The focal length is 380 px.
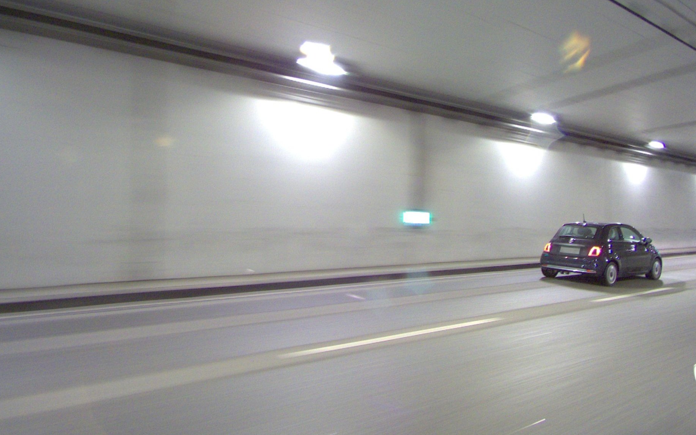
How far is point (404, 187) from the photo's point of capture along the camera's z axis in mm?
10991

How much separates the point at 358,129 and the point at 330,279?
4198mm

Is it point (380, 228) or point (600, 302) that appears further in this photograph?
point (380, 228)

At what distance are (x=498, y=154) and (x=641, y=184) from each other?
10.7 m

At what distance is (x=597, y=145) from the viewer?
16.4 metres

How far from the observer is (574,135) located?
14825 mm

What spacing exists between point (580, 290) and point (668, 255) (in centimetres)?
1077

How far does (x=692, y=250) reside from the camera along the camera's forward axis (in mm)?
17495

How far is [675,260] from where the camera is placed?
13362 millimetres

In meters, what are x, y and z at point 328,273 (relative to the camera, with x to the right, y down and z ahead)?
(-0.43, 1.19, 8.29)

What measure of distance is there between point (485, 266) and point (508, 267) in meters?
0.61

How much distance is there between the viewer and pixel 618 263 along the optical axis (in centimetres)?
915

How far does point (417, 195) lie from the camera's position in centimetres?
1127

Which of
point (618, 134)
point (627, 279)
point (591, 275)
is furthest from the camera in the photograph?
point (618, 134)

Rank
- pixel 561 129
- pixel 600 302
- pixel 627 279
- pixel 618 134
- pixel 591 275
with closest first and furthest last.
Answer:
1. pixel 600 302
2. pixel 591 275
3. pixel 627 279
4. pixel 561 129
5. pixel 618 134

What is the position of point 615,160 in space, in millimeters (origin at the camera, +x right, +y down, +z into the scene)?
(12210, -2496, 17130)

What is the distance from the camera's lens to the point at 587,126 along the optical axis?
1539 cm

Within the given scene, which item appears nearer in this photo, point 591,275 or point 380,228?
point 591,275

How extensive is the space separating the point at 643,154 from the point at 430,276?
1654 cm

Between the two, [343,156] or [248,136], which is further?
[343,156]

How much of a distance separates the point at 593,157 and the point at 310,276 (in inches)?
573

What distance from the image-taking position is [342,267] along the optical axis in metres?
9.06

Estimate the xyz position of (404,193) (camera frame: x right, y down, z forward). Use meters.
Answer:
(1.65, -0.67, 11.01)
